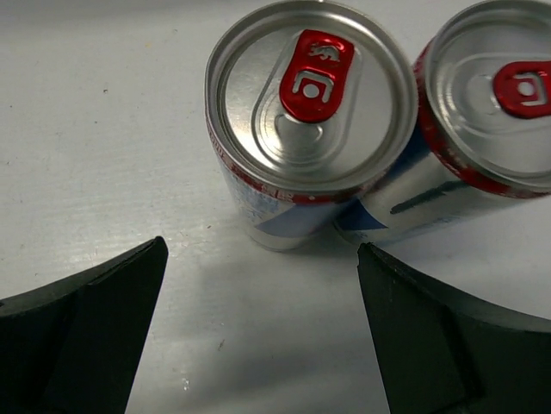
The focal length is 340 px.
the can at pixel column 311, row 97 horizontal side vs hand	right
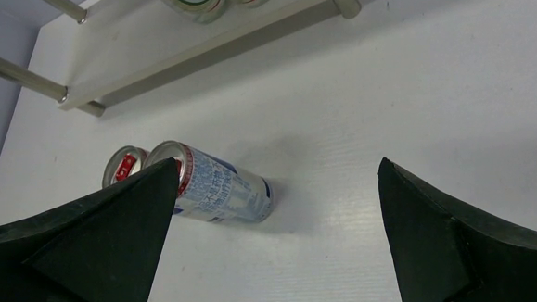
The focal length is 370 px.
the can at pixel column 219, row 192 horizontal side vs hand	left
